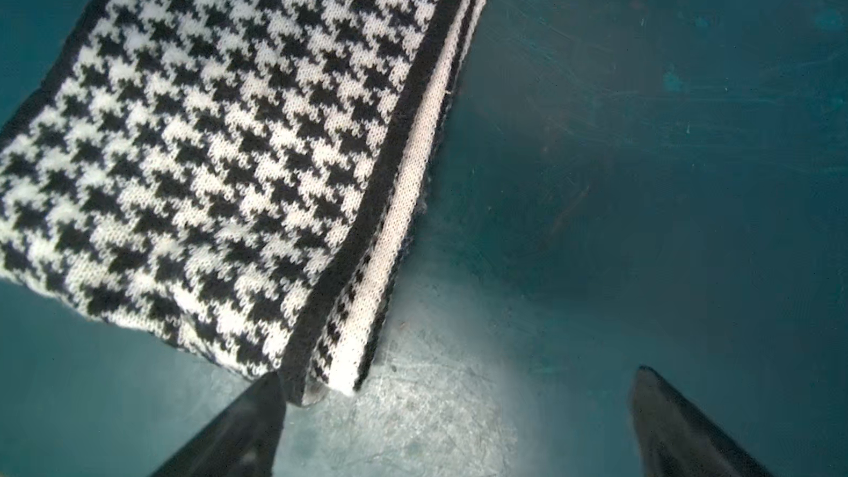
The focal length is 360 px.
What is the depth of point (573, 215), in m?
0.23
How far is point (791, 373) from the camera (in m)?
0.22
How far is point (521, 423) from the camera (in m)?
0.22
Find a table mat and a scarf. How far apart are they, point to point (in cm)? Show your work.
Table mat: at (256, 125), depth ≈ 22.0 cm
Scarf: at (223, 112), depth ≈ 22.0 cm
Gap across the image ≈ 2.2 cm
Depth gap = 22.0 - 22.0 = 0.0 cm
Distance = √(gap across the image² + depth gap²) = √(2.2² + 0.0²) = 2.2 cm
